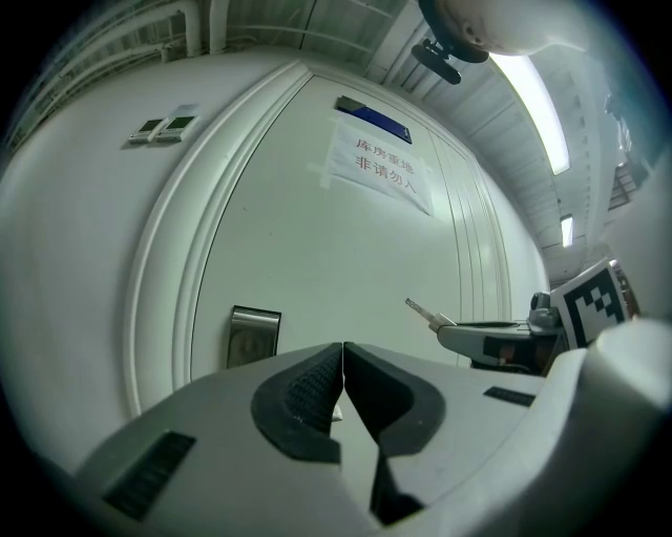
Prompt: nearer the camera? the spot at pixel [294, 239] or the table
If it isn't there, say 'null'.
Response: null

